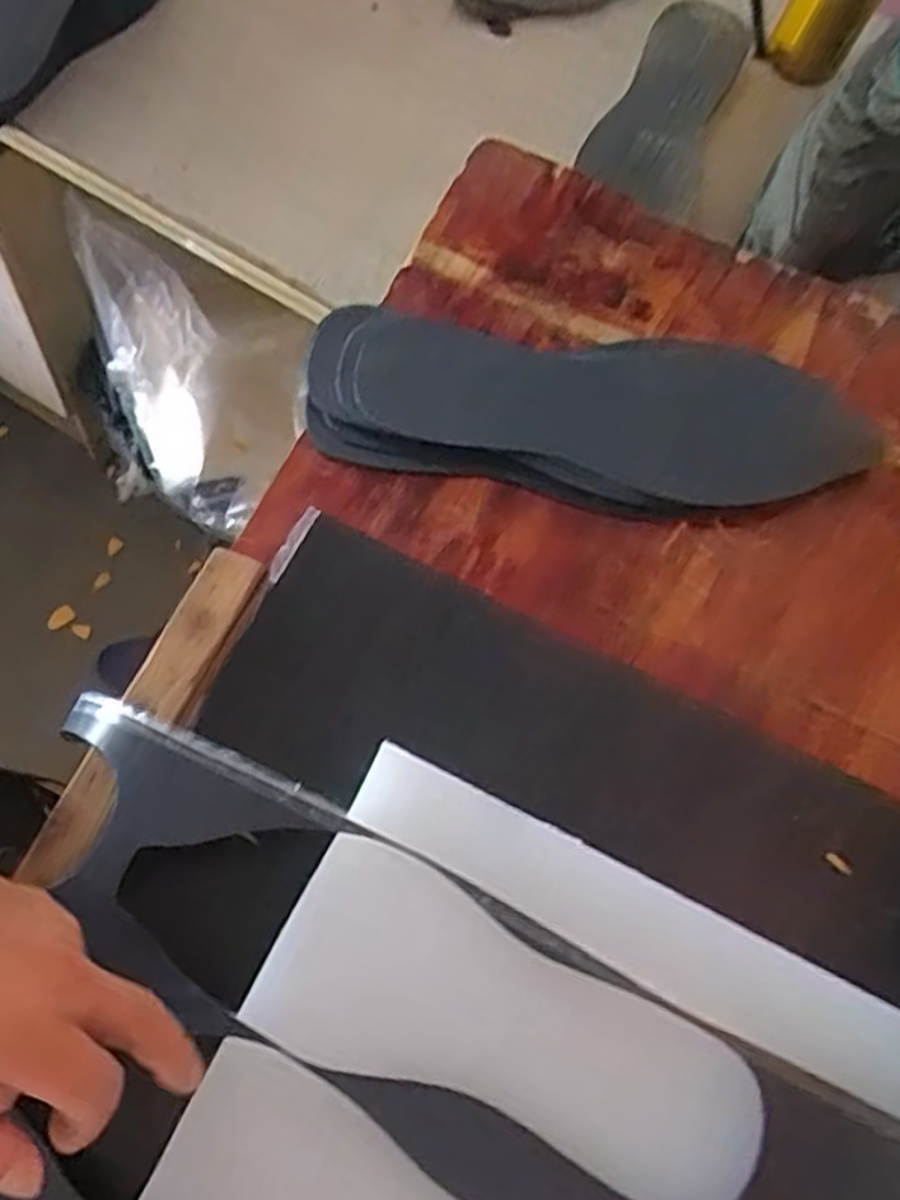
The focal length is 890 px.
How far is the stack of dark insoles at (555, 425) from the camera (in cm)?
54.6
